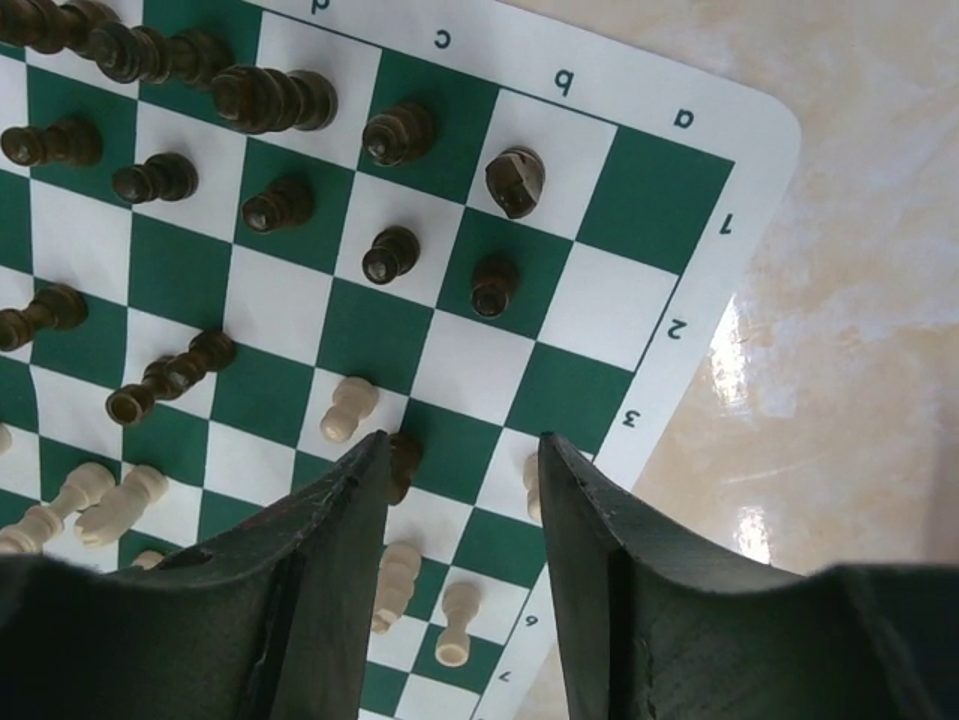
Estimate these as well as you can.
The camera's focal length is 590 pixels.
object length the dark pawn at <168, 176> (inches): 1.1
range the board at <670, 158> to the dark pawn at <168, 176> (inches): 6.2
